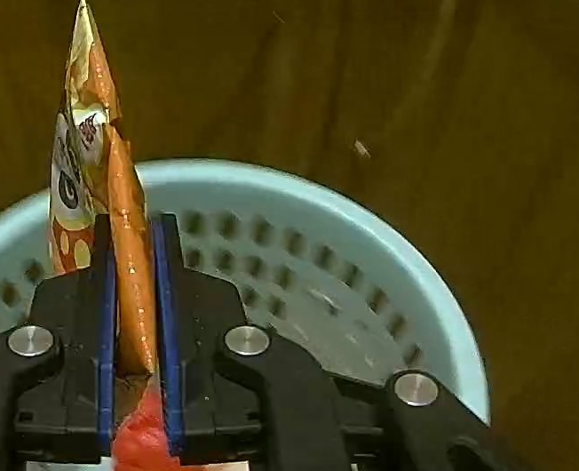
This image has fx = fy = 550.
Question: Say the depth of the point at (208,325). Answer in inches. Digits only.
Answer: 3.5

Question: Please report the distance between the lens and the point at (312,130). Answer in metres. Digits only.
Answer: 0.472

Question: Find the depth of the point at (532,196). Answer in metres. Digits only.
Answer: 0.377

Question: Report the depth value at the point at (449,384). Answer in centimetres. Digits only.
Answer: 25.0

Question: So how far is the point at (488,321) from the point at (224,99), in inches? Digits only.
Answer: 11.6

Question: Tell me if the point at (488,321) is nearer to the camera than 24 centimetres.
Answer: no

